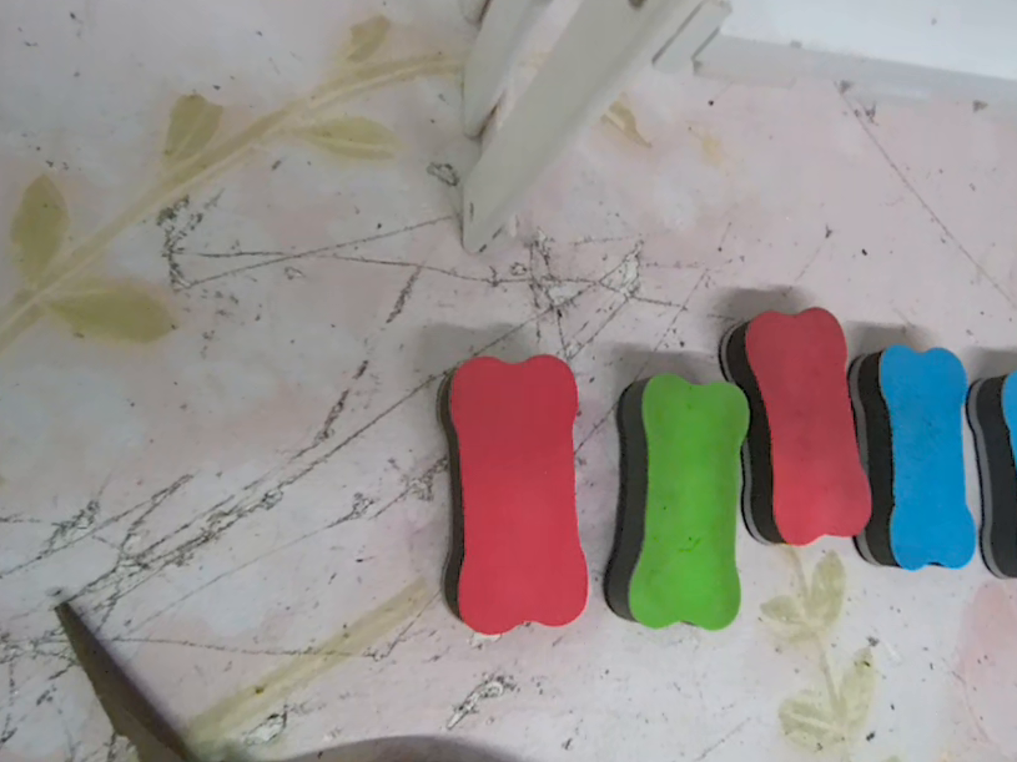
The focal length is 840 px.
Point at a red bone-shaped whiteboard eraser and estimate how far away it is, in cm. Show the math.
Position in the image: (520, 576)
Opposite edges: (456, 497), (575, 494)
Span in pixels = sqrt((575 - 456)**2 + (497 - 494)**2) = 119 px
True span ~ 3.3 cm
Distance = focal length * true span / span in pixels = 840 * 3.3 / 119 = 23.3 cm
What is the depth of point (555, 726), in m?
0.250
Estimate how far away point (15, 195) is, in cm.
21.9
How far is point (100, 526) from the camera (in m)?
0.216
